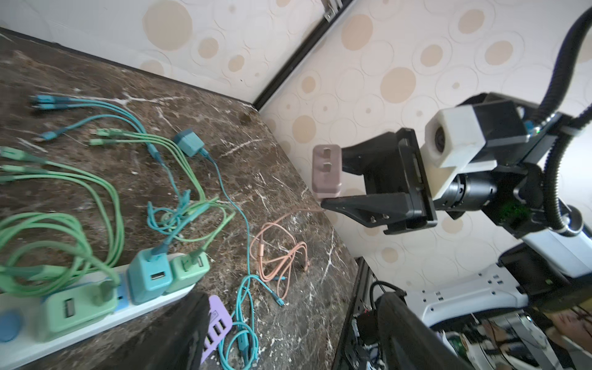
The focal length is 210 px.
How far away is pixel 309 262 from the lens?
21.00 inches

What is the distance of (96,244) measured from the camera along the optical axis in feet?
0.81

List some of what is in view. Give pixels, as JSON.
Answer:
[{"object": "white power strip", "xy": [112, 319]}]

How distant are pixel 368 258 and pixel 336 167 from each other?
0.73 metres

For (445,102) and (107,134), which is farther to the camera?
(445,102)

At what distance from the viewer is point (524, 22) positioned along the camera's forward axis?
53.8 cm

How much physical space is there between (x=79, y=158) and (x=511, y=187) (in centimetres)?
54.0

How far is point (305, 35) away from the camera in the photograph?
29.24 inches

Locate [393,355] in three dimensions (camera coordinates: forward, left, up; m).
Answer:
(0.081, -0.039, -0.062)

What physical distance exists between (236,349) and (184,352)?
0.913ft

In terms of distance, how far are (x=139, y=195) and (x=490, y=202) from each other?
0.48 meters

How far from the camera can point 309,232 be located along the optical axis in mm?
620

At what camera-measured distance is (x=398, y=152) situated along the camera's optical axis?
213 millimetres

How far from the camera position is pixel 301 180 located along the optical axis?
0.78 m

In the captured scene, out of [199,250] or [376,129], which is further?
[376,129]

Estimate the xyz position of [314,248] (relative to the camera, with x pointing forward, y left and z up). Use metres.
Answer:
(0.594, -0.061, -0.169)

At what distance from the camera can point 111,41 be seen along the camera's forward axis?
16.52 inches

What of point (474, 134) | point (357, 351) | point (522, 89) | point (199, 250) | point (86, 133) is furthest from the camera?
point (522, 89)
